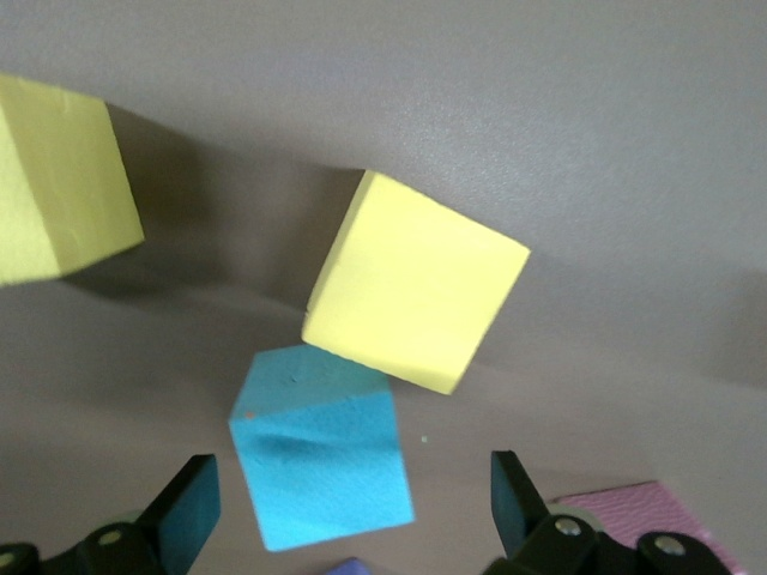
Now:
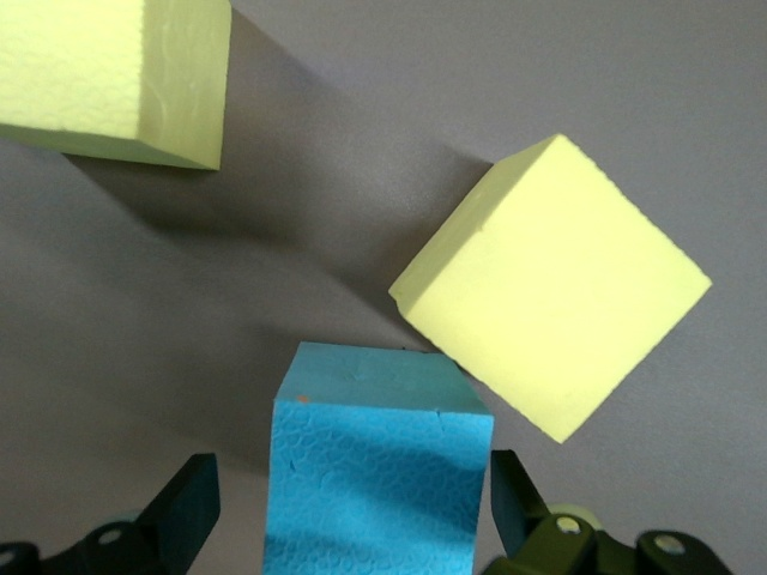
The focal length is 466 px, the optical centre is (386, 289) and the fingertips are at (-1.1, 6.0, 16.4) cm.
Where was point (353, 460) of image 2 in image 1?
[302, 446]
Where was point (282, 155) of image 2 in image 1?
[191, 208]
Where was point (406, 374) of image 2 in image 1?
[334, 365]
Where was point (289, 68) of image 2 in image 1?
[174, 139]
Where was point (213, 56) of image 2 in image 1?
[104, 157]
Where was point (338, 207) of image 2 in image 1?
[250, 237]
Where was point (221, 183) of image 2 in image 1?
[151, 247]
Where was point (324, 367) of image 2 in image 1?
[271, 376]
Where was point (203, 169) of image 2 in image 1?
[130, 248]
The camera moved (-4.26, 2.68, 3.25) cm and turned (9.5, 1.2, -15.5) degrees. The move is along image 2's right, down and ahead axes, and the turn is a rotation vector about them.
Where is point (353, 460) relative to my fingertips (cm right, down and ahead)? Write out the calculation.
Match in image 1: (302, 446)
Lens distortion: small
Corrected for the turn = (302, 446) rotated by (-9.5, -1.2, 15.5) degrees = (233, 505)
Parallax in x = 233 − 353 = -120 px
Pixels from centre = 233 − 386 = -153 px
Depth = (focal length × move right − pixels from centre × move ahead) / parallax = (466 × (-4.26) − (-153) × 3.25) / (-120) = (-1985.16 − (-497.25)) / (-120) = -1487.91 / (-120) = 12.4 cm
Right of the camera = (x − centre x) × depth / focal length = (353 − 386) × 12.4 / 466 = -0.9 cm
Down from the camera = (y − centre y) × depth / focal length = (460 − 289) × 12.4 / 466 = 4.6 cm
From the fingertips = (right, down, depth) − fingertips = (-0.9, 4.6, 12.4) − (-1.1, 6.0, 16.4) = (0.2, -1.4, -4.0) cm
Between the fingers? no
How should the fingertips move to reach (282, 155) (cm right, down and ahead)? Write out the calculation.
Match in image 1: (191, 208)
Lens distortion: small
Corrected for the turn = (191, 208) rotated by (-9.5, -1.2, 15.5) degrees = (202, 235)
Parallax in x = 202 − 282 = -80 px
Pixels from centre = 202 − 386 = -184 px
Depth = (focal length × move right − pixels from centre × move ahead) / parallax = (466 × (-4.26) − (-184) × 3.25) / (-80) = (-1985.16 − (-598)) / (-80) = -1387.16 / (-80) = 17.3 cm
Right of the camera = (x − centre x) × depth / focal length = (282 − 386) × 17.3 / 466 = -3.9 cm
Down from the camera = (y − centre y) × depth / focal length = (155 − 289) × 17.3 / 466 = -5.0 cm
From the fingertips = (right, down, depth) − fingertips = (-3.9, -5.0, 17.3) − (-1.1, 6.0, 16.4) = (-2.8, -11.0, 0.9) cm
Between the fingers? no
